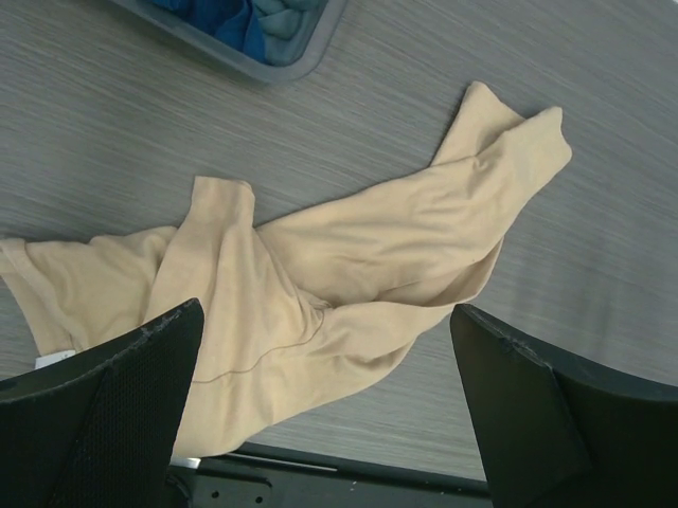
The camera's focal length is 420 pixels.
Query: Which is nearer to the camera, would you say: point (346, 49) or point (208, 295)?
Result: It looks like point (208, 295) is nearer.
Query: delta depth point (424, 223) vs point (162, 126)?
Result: Approximately 0.07 m.
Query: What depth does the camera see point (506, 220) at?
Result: 0.47 m, roughly.
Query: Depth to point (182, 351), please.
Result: 0.13 m from the camera.
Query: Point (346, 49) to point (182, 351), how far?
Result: Roughly 0.38 m in a straight line.
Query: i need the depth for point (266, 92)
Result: 0.39 m, roughly.
